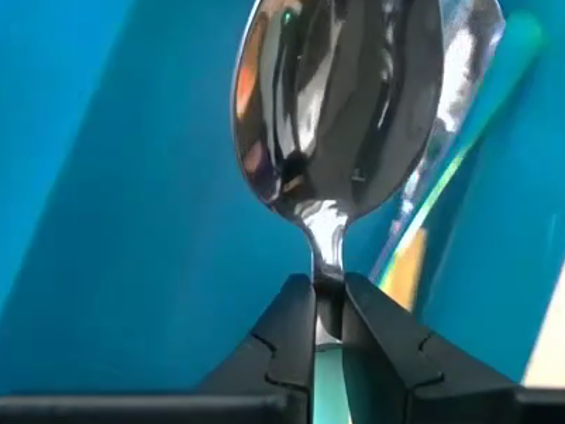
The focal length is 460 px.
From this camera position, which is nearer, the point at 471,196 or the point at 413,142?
the point at 413,142

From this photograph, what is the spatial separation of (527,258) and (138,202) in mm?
167

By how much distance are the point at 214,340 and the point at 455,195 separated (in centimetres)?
11.9

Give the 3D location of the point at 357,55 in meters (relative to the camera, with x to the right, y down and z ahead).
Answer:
(0.015, -0.032, 0.093)

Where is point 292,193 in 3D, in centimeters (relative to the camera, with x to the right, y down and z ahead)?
(0.2, -0.4, 9.6)

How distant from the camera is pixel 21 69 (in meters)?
0.180

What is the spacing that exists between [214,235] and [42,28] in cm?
10.8

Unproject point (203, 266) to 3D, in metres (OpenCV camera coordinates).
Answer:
(-0.033, 0.023, 0.192)

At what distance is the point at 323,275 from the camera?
100 mm

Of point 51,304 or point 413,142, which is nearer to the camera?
point 413,142

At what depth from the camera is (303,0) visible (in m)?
0.090

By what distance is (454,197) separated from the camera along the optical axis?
19.4 centimetres

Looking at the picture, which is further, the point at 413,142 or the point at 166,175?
the point at 166,175

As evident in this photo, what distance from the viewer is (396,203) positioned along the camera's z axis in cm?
18.9

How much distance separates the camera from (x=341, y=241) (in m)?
0.101

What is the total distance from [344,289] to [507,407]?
60mm

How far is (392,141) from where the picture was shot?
0.100m

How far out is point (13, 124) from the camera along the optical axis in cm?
18.5

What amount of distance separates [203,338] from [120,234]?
0.183ft

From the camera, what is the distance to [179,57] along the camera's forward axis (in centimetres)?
19.5

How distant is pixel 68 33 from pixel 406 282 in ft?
0.571
